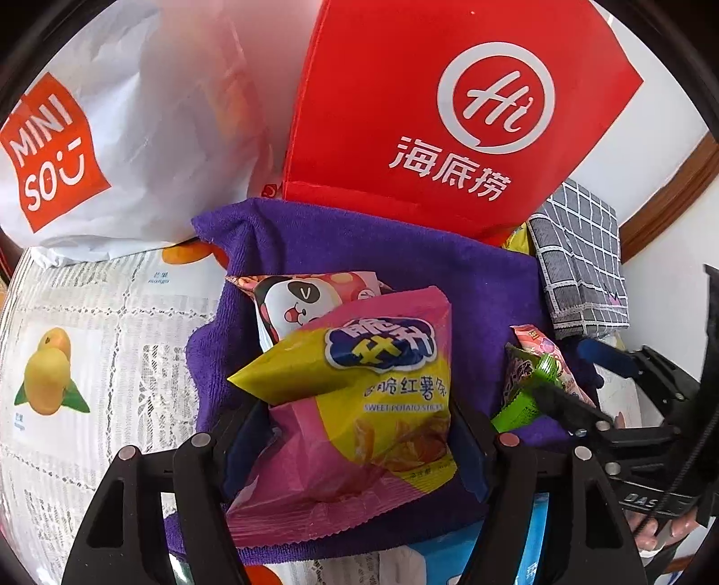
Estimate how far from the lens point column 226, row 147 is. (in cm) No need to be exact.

14

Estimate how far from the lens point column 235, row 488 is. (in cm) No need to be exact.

7

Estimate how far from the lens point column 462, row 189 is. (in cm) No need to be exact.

18

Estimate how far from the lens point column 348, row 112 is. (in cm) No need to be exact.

13

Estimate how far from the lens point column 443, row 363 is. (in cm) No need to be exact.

10

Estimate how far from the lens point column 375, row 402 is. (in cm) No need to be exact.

8

